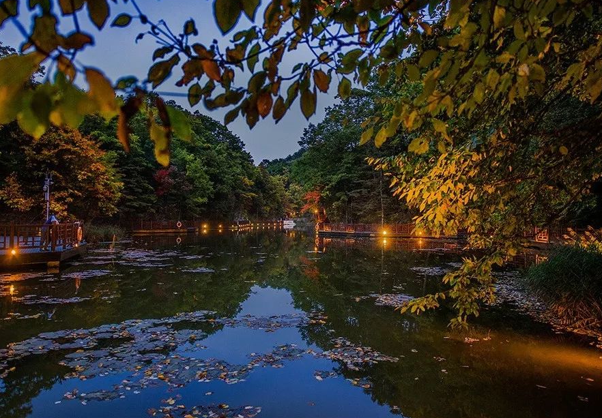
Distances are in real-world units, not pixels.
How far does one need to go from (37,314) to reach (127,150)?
877 cm

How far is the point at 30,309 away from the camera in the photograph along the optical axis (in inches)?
339

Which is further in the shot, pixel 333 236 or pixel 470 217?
pixel 333 236

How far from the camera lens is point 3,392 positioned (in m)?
4.72

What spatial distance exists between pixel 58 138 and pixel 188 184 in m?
21.3

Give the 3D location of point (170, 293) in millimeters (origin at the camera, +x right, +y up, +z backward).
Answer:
(-3636, -2366, -10708)

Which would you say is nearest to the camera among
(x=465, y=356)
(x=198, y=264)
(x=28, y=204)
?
(x=465, y=356)

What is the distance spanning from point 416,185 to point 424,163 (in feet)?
1.20

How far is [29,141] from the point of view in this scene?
67.1ft

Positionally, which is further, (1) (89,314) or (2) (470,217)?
(1) (89,314)

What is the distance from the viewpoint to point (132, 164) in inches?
1372

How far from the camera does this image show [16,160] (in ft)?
65.0

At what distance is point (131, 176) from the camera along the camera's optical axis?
115 feet

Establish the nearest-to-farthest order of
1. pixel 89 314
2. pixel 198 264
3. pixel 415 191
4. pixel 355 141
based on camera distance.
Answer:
pixel 415 191, pixel 89 314, pixel 198 264, pixel 355 141

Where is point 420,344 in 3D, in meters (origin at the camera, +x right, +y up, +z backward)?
(2.07, -2.35, -6.68)

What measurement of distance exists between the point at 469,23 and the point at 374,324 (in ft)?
22.1

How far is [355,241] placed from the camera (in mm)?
30300

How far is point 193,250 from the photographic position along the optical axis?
22844 mm

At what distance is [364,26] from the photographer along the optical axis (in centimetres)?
205

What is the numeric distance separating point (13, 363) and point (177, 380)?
260cm

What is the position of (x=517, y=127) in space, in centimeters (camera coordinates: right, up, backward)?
(216, 82, -383)

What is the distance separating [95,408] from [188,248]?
20.2m
